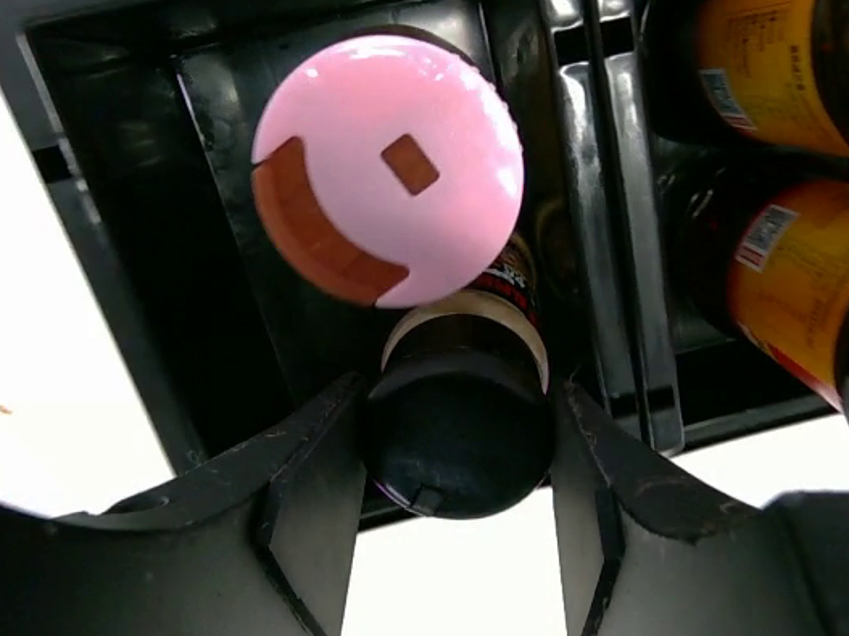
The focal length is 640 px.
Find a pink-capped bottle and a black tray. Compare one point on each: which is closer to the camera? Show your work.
Pink-capped bottle: pixel (389, 166), depth ≈ 10.6 cm
Black tray: pixel (603, 168), depth ≈ 14.4 cm
Comparison: 10.6 < 14.4
Closer: pink-capped bottle
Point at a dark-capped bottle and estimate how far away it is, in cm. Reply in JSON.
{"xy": [458, 443], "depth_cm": 12.3}
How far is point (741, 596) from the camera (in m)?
0.045
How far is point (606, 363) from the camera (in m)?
0.161
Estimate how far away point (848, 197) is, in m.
0.164
